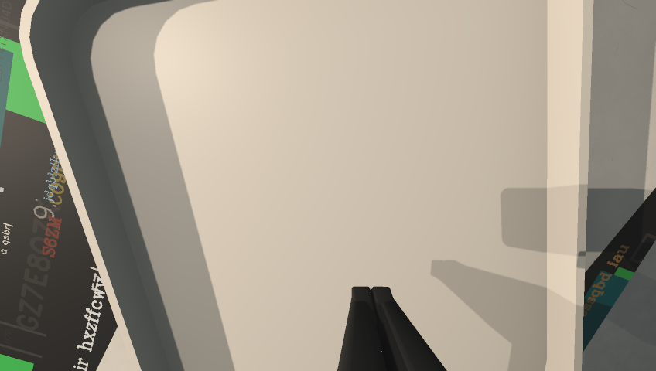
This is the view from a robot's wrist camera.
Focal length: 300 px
### Determine whether the tray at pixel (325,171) is positioned to the right of the gripper in the frame. Return a boolean.
false

### Please report the distance between the fingertips and the spot at pixel (210,74).
That's about 147mm.

### The spot at pixel (288,296) and the spot at pixel (143,148), which one is more close to the robot fingers?
It would be the spot at pixel (288,296).

### how far forward along the tool axis is the tray relative to the finger tips
Close to 82mm.

